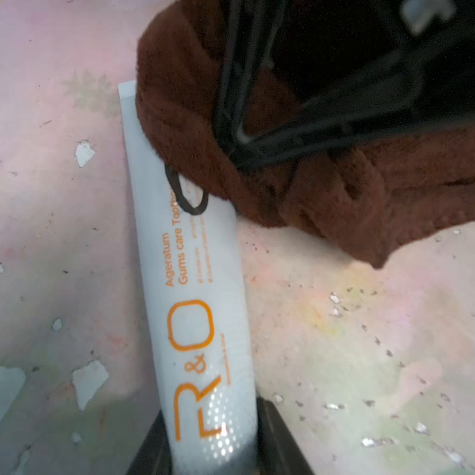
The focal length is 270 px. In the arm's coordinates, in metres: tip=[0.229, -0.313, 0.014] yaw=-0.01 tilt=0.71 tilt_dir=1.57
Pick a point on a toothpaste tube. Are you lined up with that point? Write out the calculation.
Toothpaste tube: pixel (194, 288)
Going straight down, the gripper lands at: (219, 398)
Offset right in the image: about -0.007 m
Offset up in the image: about 0.034 m
Image right, in the arm's axes = (cos(yaw), sin(yaw)) = (cos(-0.01), sin(-0.01)) = (1.000, -0.010)
Image up, in the arm's axes = (-sin(yaw), cos(yaw)) = (0.010, 1.000)
Move = offset right * image right + offset up * image up = -0.007 * (1.000, -0.010) + 0.034 * (0.010, 1.000) = (-0.007, 0.034) m
New position = tip + move = (0.229, -0.313) + (-0.007, 0.034) = (0.222, -0.279) m
Distance to move = sqrt((-0.007)^2 + 0.034^2) = 0.035 m
Lined up (within 0.02 m)? 0.035 >= 0.02, so no
